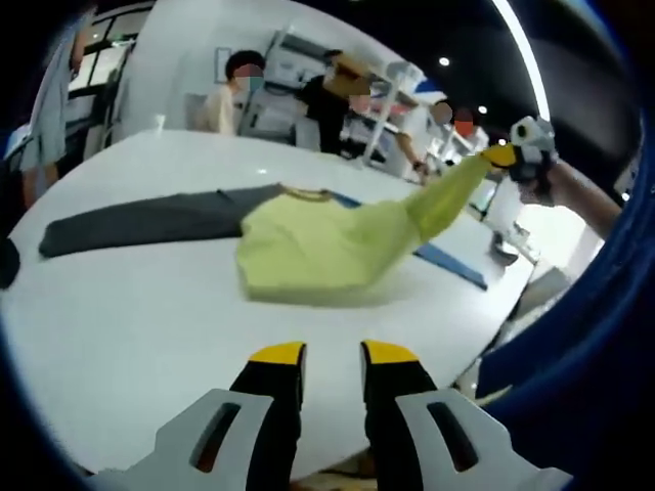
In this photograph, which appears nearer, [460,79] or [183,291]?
[183,291]

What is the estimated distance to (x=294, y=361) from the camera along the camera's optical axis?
0.283 feet

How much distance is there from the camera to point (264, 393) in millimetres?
63

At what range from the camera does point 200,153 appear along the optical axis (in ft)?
1.682

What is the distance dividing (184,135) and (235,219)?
2.537 feet

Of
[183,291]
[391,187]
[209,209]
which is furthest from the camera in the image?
[391,187]

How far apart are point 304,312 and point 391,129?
9.597ft

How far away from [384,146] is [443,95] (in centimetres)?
184.4

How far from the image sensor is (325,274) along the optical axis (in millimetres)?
253

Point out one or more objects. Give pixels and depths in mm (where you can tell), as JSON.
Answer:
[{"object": "white table", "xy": [123, 328]}, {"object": "brown collar", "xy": [305, 192], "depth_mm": 477}, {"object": "garment", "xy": [307, 241], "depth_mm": 304}, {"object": "blue sleeve", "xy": [451, 264], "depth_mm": 450}]

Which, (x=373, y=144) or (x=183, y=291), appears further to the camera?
(x=373, y=144)

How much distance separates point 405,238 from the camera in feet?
0.899

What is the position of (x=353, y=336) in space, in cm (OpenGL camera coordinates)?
(2.0, -8.8, -20.0)

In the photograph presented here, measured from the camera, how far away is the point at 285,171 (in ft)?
1.971

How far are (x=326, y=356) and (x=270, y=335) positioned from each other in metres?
0.052

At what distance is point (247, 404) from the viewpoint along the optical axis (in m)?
0.053

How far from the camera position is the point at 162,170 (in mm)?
345

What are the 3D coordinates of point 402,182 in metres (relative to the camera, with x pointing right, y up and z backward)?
(0.513, 0.464, -1.491)
